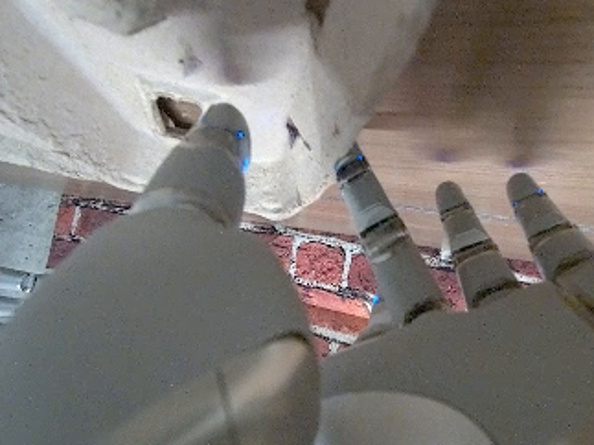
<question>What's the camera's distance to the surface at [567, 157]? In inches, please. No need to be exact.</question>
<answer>6 in.</answer>
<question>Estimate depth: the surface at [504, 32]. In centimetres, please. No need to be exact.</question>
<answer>10 cm.</answer>
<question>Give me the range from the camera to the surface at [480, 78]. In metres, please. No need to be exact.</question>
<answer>0.12 m.</answer>
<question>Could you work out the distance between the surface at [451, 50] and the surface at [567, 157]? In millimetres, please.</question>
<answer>91 mm.</answer>
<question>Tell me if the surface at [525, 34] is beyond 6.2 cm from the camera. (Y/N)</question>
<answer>Y.</answer>
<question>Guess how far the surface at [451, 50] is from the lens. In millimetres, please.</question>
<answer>111 mm.</answer>
